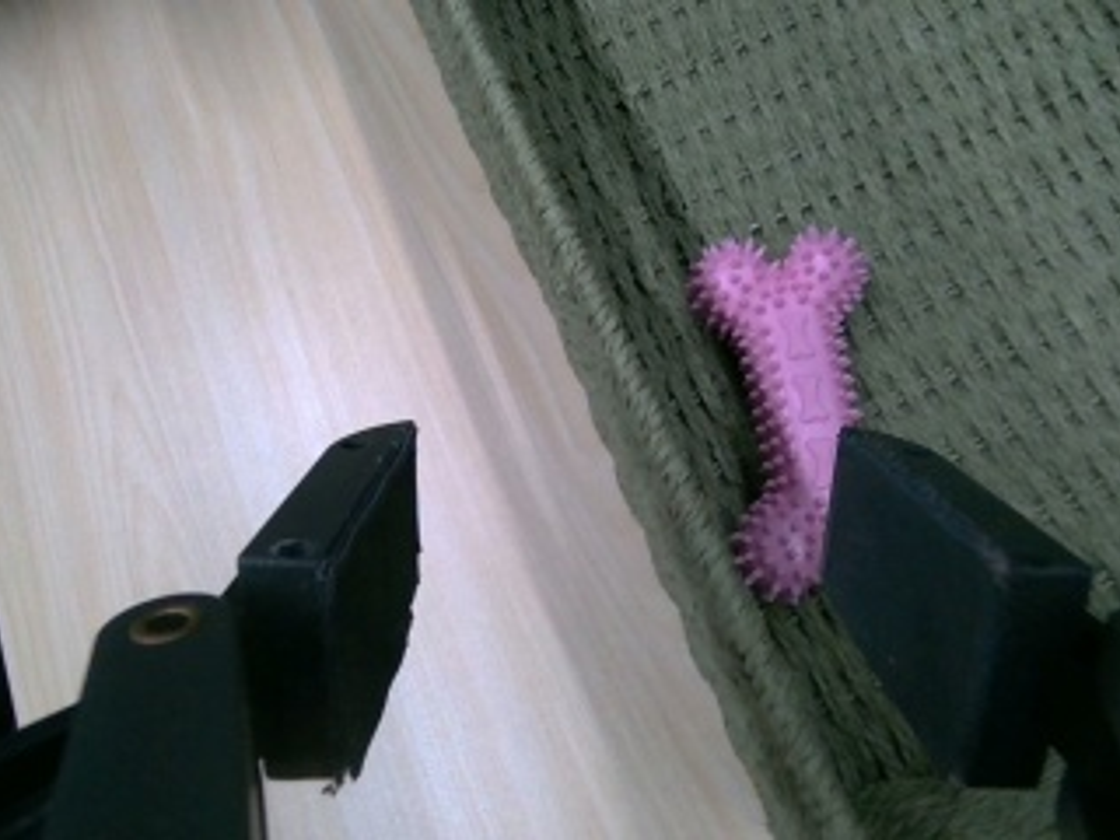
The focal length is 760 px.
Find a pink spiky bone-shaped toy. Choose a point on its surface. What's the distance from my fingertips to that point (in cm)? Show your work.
Where the fingertips would meet: at (607, 478), depth ≈ 11.2 cm
Pink spiky bone-shaped toy: at (775, 306), depth ≈ 23.9 cm
Ahead = object depth - fingertip depth = 23.9 - 11.2 = 12.7 cm
Right of the fingertips ≈ 6.3 cm
Down from the fingertips ≈ -4.5 cm
Straight-line distance = √(ahead² + right² + down²) = √(12.7² + 6.3² + (-4.5)²) = 14.9 cm
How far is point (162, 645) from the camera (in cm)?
6.4
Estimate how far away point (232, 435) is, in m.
0.291
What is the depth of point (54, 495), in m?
0.296
